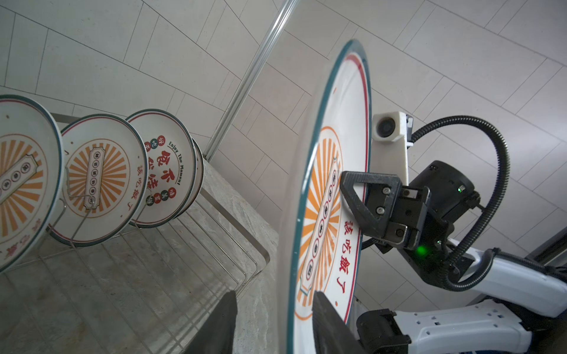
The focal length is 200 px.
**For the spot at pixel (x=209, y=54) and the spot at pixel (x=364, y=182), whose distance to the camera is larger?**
The spot at pixel (x=209, y=54).

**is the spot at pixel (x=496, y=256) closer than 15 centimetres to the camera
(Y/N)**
N.

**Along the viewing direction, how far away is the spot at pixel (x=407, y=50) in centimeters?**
Approx. 60.4 centimetres.

